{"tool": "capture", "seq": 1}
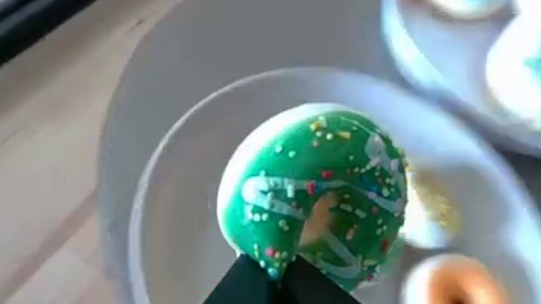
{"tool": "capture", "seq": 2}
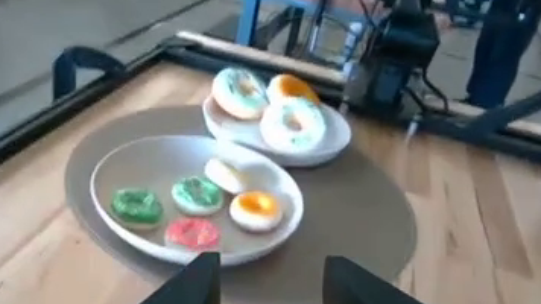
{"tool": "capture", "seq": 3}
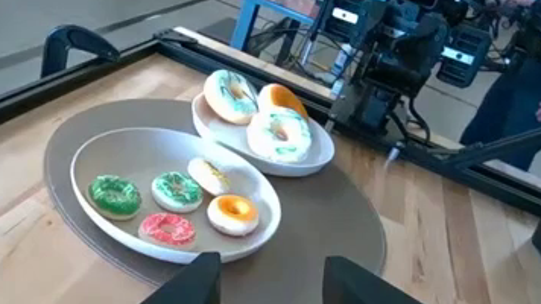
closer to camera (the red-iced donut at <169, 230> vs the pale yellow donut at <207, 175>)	red-iced donut
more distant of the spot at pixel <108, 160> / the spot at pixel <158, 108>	spot at pixel <158, 108>
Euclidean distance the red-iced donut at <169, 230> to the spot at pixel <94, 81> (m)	0.34
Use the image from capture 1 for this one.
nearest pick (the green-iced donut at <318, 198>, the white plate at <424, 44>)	green-iced donut
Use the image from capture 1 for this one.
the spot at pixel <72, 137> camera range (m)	0.25
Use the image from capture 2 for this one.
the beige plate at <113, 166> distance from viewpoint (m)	0.48
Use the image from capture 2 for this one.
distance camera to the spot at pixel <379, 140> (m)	0.72
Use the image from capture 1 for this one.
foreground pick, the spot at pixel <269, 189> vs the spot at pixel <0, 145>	spot at pixel <269, 189>
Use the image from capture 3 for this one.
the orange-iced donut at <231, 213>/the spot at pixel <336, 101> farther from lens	spot at pixel <336, 101>
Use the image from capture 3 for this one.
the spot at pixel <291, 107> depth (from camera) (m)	0.67
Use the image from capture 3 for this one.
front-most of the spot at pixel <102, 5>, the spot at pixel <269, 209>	spot at pixel <269, 209>
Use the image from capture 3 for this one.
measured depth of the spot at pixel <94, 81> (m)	0.67
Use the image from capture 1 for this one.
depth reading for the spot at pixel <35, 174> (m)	0.23
